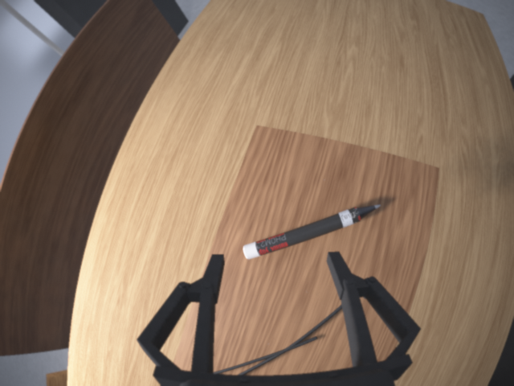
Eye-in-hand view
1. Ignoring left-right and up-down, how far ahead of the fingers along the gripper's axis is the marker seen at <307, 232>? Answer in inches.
2.4 in.
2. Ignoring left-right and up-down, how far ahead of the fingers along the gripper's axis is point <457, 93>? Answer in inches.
5.1 in.
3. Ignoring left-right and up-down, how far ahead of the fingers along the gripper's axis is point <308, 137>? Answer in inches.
5.5 in.
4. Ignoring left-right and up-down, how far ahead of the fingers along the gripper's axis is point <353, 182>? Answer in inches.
3.7 in.
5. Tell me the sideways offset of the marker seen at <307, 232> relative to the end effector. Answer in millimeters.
Right: 34 mm.
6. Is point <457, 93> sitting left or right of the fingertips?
Right.
